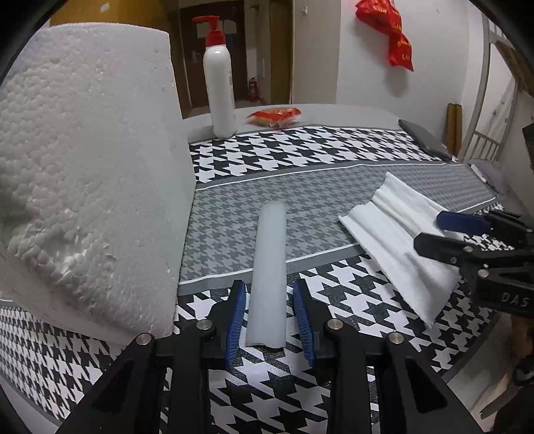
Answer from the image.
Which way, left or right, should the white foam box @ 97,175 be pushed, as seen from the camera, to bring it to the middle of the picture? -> Right
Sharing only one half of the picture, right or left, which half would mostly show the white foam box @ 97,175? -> Left
